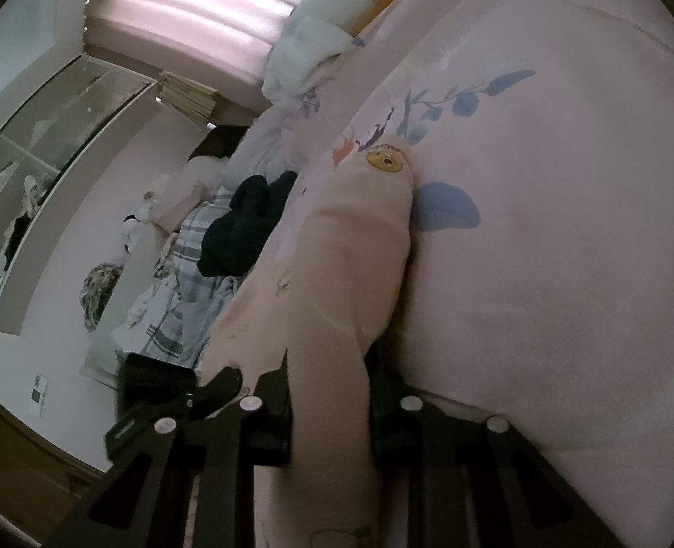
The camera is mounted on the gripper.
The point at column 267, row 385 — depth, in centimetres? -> 9.0 centimetres.
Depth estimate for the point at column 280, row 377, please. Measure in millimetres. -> 93 millimetres.
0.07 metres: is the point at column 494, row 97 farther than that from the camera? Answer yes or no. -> Yes.
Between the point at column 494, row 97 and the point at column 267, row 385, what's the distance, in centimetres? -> 20.5 centimetres.
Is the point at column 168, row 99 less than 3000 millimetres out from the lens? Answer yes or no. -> Yes.
